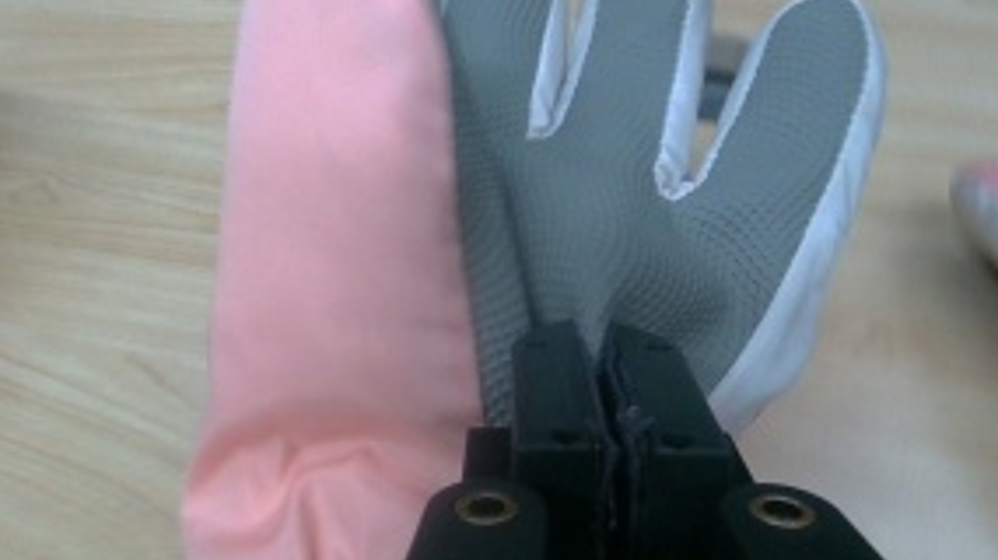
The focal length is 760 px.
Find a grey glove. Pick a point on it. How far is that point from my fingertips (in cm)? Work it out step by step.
Where the fingertips would meet: pixel (573, 400), depth ≈ 11.2 cm
Grey glove: pixel (649, 183), depth ≈ 12.6 cm
Forward = object depth - fingertip depth = 12.6 - 11.2 = 1.4 cm
Right of the fingertips ≈ 1.4 cm
Down from the fingertips ≈ -3.5 cm
Total distance = √(forward² + right² + down²) = √(1.4² + 1.4² + (-3.5)²) = 4.0 cm
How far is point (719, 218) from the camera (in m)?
0.124
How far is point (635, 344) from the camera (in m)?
0.103
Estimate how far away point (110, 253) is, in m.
0.272
